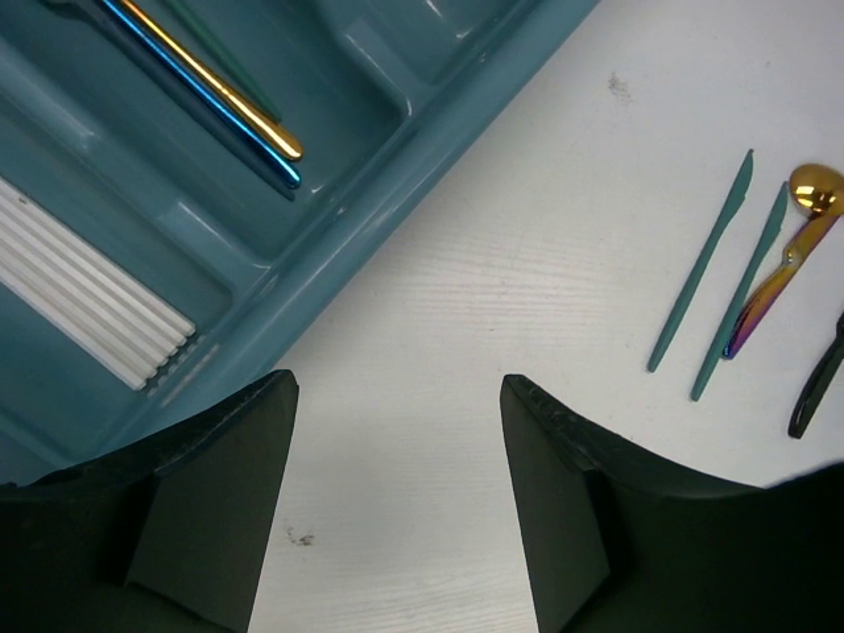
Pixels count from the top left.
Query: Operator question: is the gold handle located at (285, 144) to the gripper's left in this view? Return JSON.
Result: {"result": true}
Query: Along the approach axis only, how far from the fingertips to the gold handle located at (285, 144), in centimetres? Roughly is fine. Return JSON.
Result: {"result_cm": 17}
